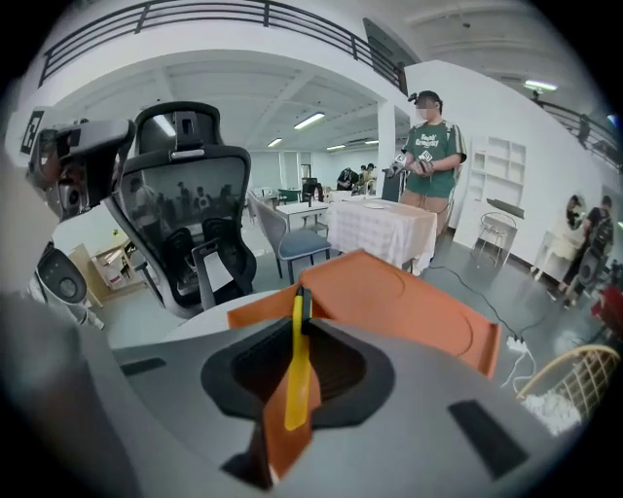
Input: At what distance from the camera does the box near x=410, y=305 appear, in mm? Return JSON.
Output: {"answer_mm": 146}
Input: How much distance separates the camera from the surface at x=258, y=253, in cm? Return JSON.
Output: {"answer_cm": 185}
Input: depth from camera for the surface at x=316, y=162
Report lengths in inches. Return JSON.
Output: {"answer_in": 175}
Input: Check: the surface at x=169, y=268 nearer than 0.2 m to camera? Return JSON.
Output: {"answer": false}
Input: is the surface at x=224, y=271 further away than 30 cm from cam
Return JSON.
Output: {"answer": true}
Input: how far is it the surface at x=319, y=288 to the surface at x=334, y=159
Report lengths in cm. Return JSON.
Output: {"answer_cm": 529}
